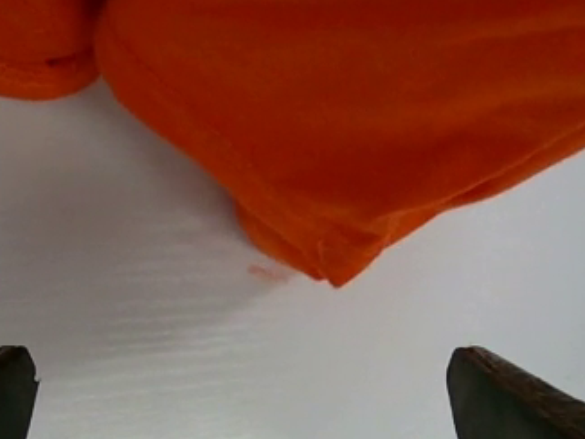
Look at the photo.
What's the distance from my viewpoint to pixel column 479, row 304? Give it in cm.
29.6 cm
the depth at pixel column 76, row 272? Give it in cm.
21.0 cm
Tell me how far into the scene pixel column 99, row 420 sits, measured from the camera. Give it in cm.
21.0 cm
